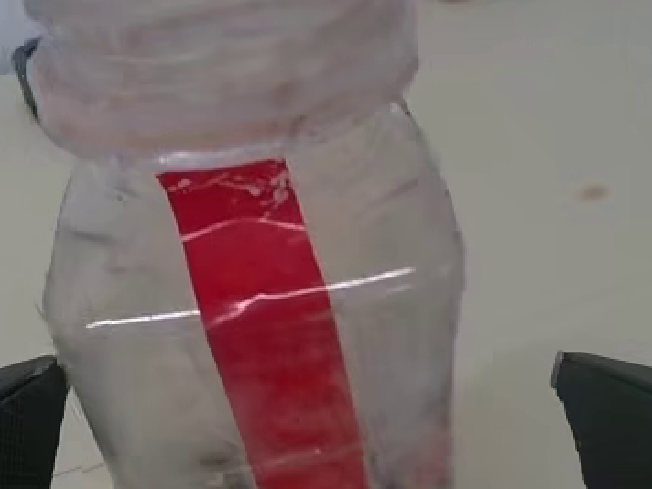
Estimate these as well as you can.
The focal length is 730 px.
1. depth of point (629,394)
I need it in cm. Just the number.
8.6
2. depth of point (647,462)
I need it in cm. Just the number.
8.2
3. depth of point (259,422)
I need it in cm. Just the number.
7.8
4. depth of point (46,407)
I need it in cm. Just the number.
8.2
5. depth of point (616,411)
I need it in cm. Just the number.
8.9
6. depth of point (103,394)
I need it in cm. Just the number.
8.2
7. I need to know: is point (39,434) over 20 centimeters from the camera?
No.
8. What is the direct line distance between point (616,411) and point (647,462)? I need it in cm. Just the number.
0.8
